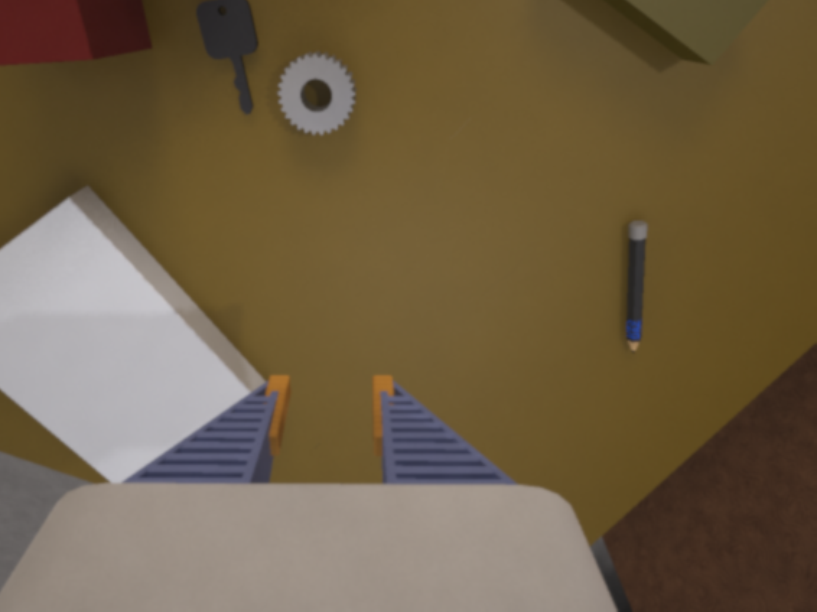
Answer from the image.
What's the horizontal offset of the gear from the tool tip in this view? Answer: 20 millimeters to the left
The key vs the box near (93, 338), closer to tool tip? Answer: The key
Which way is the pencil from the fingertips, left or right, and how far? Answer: 163 millimeters to the right
